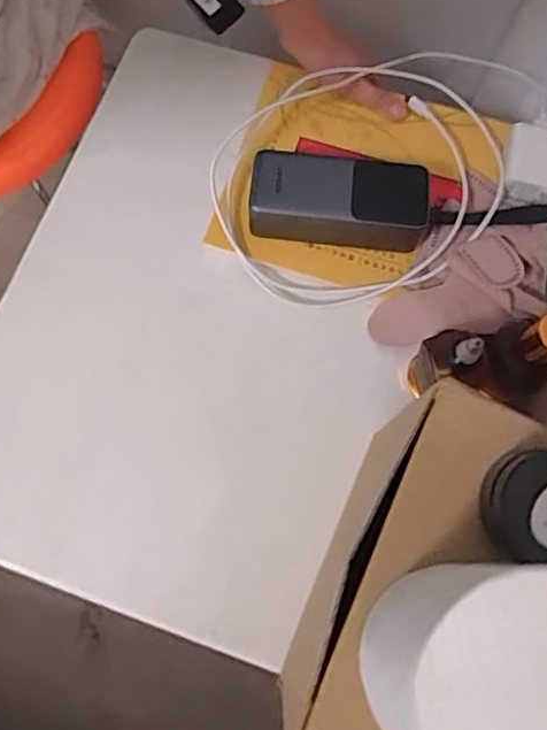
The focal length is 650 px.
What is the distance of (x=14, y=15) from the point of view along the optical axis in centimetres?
53.7

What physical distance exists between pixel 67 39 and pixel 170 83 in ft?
0.424

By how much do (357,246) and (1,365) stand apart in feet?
0.936

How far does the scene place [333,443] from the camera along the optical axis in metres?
0.480

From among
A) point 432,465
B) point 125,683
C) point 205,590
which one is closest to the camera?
point 432,465

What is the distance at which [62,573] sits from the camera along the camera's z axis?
46.3 cm

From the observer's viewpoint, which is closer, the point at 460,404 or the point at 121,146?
the point at 460,404

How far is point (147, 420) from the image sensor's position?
0.490m

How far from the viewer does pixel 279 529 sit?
0.467 meters

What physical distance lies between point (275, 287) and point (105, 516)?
7.95 inches

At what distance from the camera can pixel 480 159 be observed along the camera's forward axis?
0.508 metres

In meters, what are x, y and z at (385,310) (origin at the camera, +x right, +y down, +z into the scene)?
(0.085, -0.043, 0.497)

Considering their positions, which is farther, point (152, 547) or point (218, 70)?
point (218, 70)

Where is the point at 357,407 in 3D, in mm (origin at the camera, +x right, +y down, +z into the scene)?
(60, 27, 486)

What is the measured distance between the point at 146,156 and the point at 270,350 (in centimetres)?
19.3

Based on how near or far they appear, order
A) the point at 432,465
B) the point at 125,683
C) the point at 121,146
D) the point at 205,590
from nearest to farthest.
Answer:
the point at 432,465
the point at 205,590
the point at 121,146
the point at 125,683

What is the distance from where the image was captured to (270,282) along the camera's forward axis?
50.1 centimetres

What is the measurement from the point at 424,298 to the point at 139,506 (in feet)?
0.828

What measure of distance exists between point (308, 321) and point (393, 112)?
0.196 m

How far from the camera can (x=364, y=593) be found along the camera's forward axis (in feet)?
0.931

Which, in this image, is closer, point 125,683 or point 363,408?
point 363,408

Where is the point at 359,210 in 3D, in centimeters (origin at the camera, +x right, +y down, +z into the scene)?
(6.2, -11.2, 45.8)

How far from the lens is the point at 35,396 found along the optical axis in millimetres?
491
